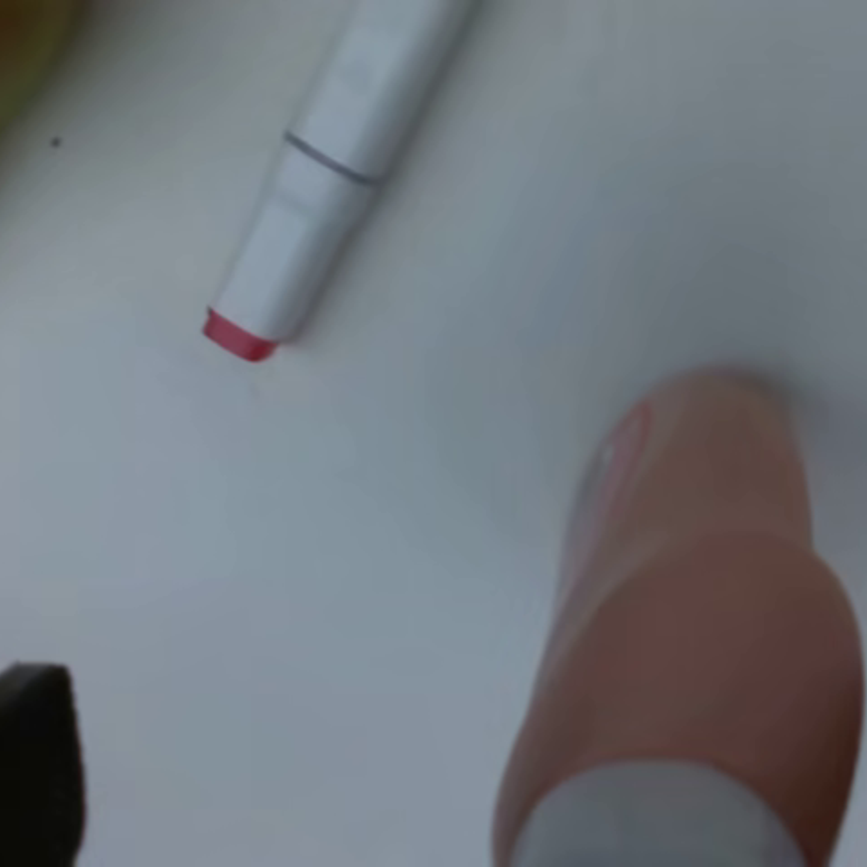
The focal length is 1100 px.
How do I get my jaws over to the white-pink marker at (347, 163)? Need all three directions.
Should be 22 mm to the left, 46 mm up and 81 mm forward.

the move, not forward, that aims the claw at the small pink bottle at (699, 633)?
That's 19 mm to the right and 13 mm up.

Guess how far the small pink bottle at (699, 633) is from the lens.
About 111 mm from the camera.

